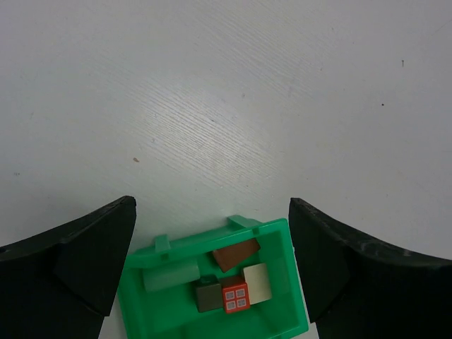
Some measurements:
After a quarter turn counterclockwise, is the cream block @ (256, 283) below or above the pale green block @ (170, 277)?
Above
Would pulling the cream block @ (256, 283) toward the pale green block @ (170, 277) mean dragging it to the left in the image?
Yes
